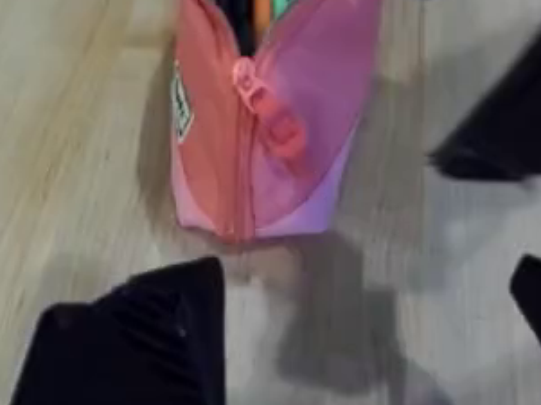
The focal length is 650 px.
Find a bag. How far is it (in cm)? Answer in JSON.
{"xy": [265, 107], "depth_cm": 26.3}
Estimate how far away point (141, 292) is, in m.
0.165
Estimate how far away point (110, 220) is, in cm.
32.9
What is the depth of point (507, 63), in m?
0.410
